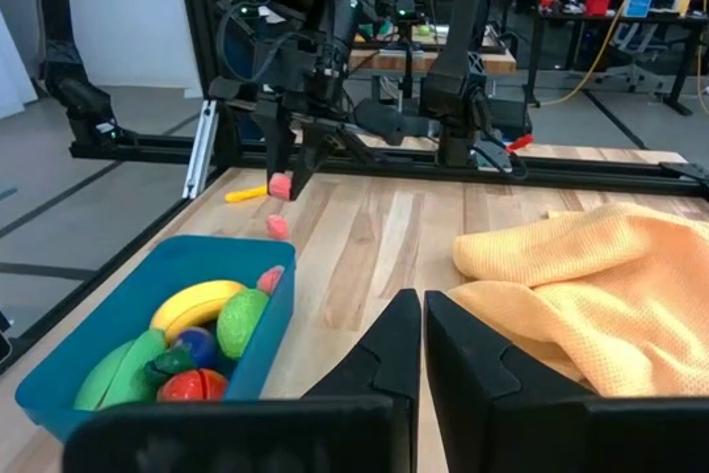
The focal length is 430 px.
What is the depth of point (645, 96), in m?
4.13
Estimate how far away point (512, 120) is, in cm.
63.2
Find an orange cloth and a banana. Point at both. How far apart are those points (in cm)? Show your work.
Orange cloth: at (624, 289), depth ≈ 40.3 cm
Banana: at (189, 309), depth ≈ 35.5 cm
Offset in the image plane ≈ 38.8 cm
Depth offset = 40.3 − 35.5 = 4.8 cm
Distance = √(offset in the image plane² + depth offset²) = √(38.8² + 4.8²) = 39.1 cm
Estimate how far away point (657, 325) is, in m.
0.37
